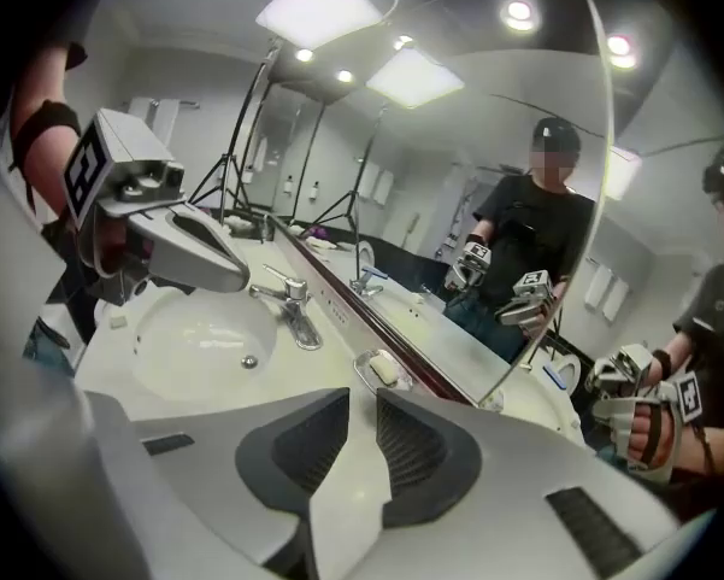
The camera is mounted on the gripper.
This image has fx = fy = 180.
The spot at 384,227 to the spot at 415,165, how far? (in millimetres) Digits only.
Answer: 825
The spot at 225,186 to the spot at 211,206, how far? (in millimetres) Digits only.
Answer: 910
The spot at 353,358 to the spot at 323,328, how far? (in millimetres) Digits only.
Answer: 125
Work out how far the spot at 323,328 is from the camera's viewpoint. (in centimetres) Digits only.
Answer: 49.2
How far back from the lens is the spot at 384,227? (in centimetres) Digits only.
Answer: 220.2
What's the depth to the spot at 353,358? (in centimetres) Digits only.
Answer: 42.6
